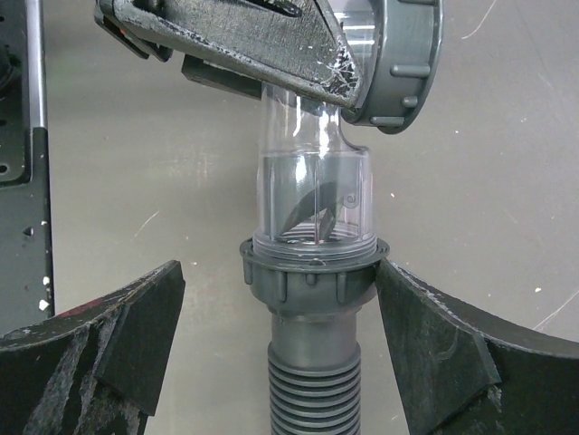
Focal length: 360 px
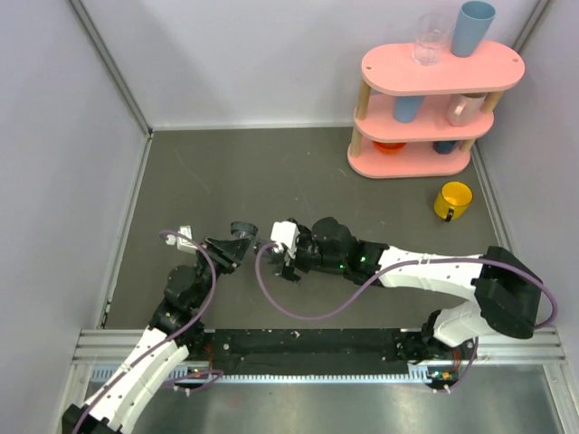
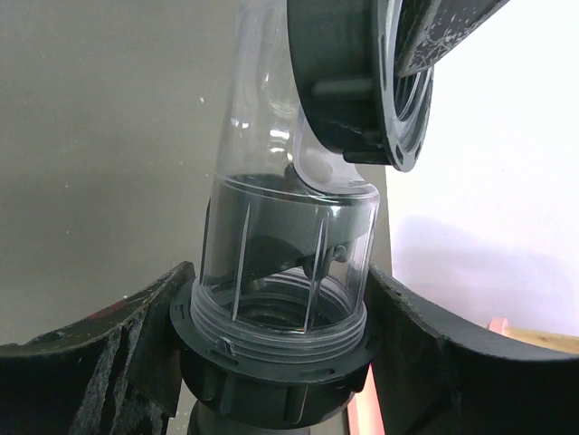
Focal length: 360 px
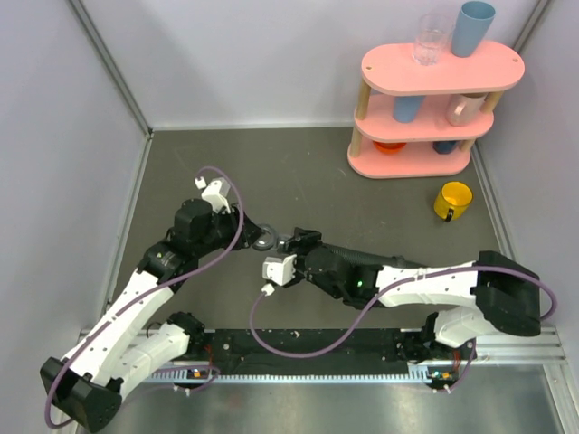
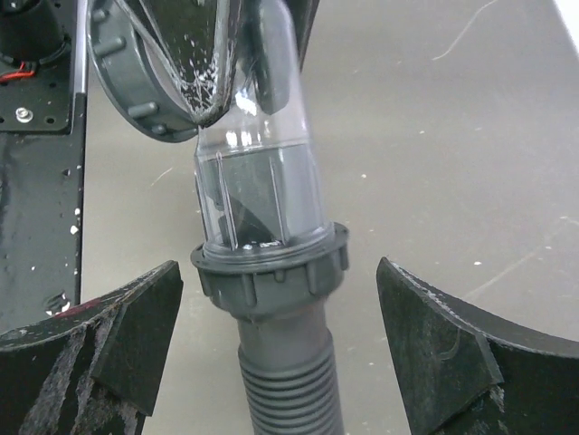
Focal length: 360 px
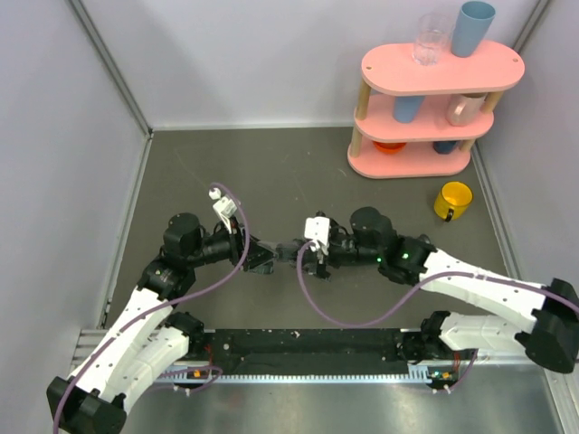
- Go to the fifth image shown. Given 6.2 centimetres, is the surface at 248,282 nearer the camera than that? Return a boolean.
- False
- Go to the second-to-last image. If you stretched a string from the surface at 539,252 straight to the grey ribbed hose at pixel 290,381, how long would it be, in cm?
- About 41 centimetres
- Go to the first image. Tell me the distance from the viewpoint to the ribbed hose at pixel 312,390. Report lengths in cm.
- About 14 centimetres
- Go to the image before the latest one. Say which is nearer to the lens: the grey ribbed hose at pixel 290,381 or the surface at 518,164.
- The grey ribbed hose at pixel 290,381
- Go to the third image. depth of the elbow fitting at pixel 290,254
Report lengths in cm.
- About 9 centimetres
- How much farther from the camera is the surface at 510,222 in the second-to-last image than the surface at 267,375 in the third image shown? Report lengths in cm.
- 34 centimetres
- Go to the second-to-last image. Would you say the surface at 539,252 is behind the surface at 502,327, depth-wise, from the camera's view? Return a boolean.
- True
